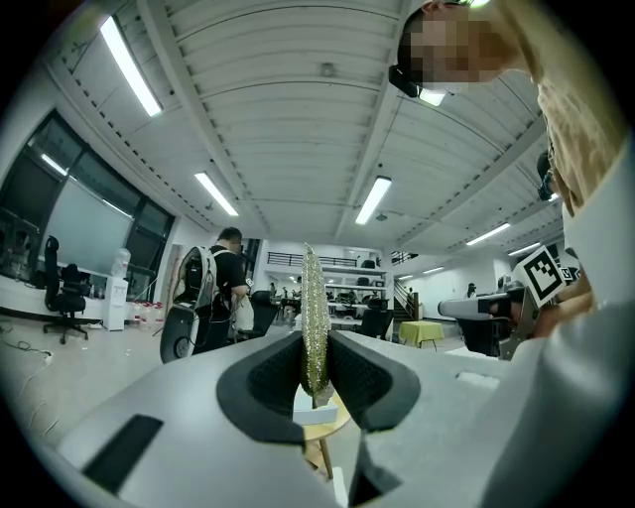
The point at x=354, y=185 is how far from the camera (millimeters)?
About 2014 millimeters.
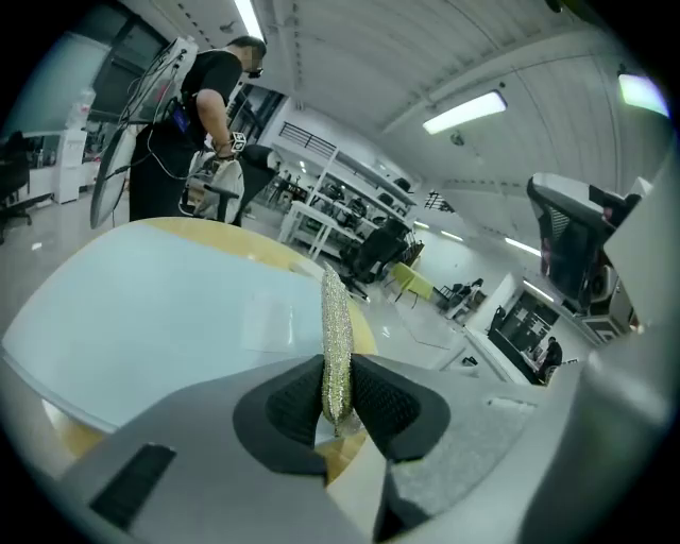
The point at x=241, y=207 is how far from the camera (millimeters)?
About 1051 millimeters.
